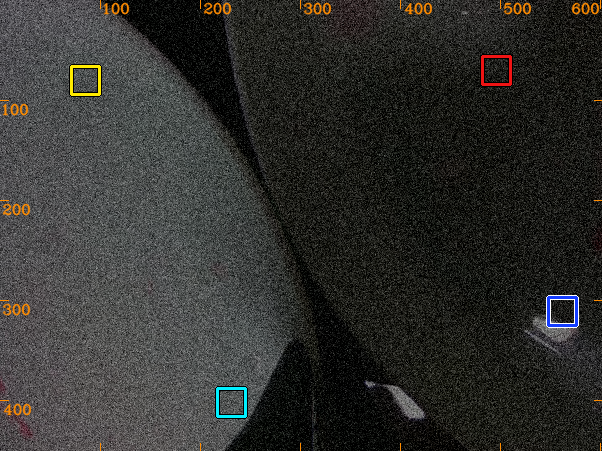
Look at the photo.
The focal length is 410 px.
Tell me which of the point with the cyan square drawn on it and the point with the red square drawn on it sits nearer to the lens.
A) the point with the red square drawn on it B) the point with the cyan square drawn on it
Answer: A
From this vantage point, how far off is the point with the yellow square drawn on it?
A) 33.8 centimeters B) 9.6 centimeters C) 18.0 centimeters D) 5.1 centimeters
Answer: B
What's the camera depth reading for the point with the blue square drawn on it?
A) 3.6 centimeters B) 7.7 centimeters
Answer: B
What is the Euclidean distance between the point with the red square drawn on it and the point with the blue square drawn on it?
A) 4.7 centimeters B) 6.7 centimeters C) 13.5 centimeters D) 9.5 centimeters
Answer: A
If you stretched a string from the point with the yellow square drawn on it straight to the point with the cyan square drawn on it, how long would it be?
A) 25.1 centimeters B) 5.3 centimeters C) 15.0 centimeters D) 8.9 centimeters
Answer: D
